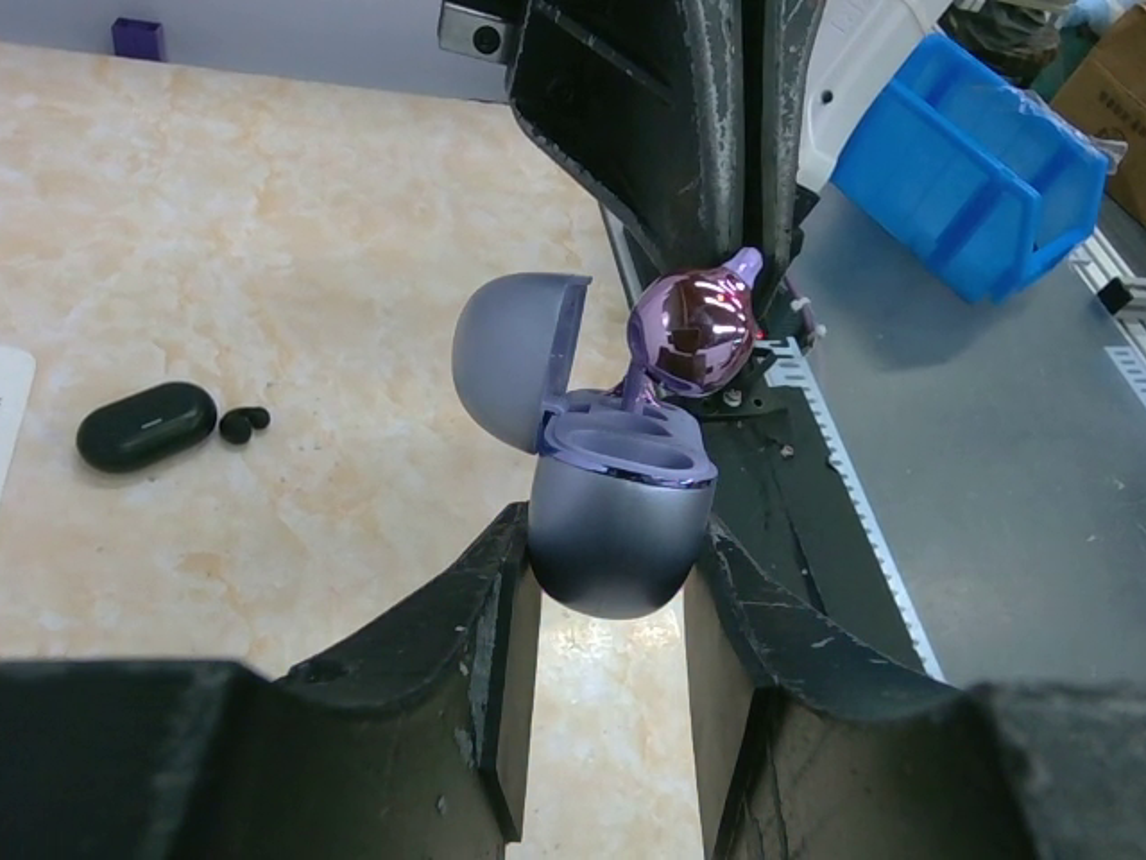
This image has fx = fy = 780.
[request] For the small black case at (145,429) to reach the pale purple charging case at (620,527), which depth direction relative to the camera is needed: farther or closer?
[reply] Closer
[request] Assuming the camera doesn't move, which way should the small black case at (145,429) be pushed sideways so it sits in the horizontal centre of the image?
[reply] Right
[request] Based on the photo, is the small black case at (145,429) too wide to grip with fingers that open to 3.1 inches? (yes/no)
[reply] No
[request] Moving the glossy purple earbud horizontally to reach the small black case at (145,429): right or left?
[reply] Left
